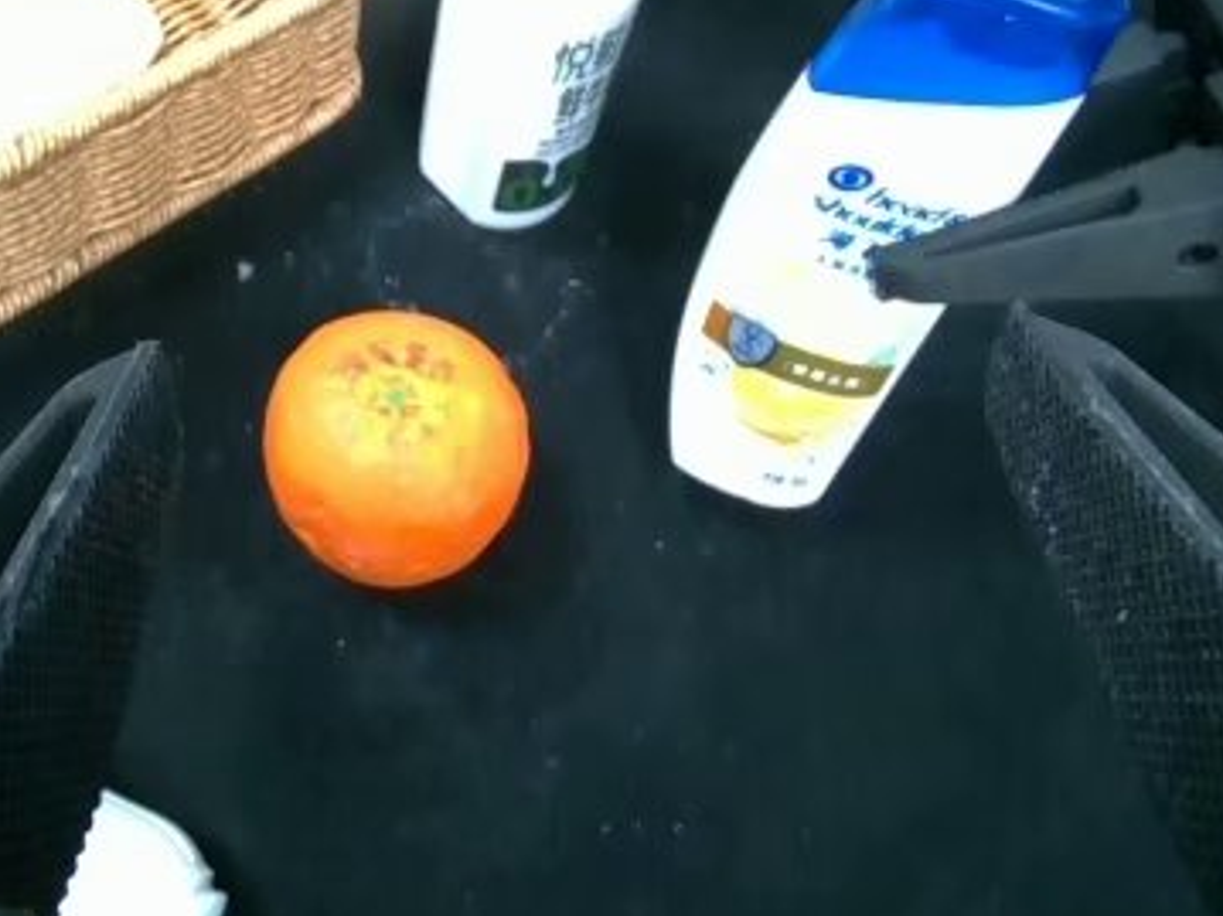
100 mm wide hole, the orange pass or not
Yes
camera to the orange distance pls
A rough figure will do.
Around 274 mm
